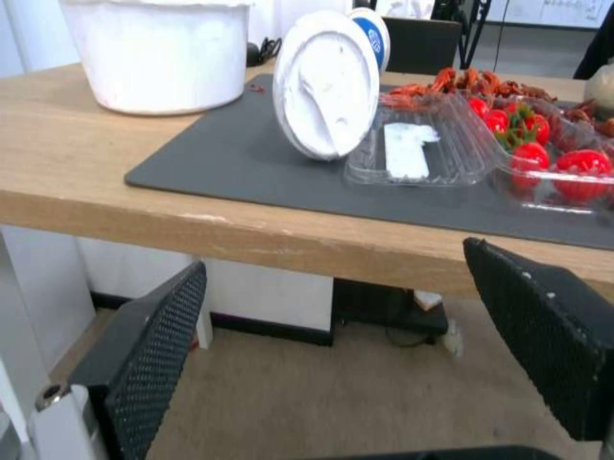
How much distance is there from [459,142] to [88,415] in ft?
0.967

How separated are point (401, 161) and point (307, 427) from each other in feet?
2.577

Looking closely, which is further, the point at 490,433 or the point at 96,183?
the point at 490,433

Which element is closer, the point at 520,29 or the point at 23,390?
the point at 23,390

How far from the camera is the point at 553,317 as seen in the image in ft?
0.249

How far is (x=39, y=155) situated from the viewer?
273 millimetres

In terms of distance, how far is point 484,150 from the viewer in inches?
9.60

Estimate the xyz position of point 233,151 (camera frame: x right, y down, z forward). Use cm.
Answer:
(-6.7, -5.8, 29.0)

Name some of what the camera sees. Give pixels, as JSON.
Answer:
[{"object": "clear cup", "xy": [327, 83]}]

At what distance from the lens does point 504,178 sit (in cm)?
23.2

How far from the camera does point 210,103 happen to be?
0.381 meters

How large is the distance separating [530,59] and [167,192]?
3.116 m

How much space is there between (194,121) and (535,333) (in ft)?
1.148

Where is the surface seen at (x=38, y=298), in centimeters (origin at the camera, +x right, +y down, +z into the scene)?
(-79.4, 14.2, 91.9)

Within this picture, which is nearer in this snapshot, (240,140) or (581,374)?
(581,374)

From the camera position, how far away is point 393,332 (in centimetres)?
116.5

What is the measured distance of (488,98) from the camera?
376 millimetres

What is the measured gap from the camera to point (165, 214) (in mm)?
210
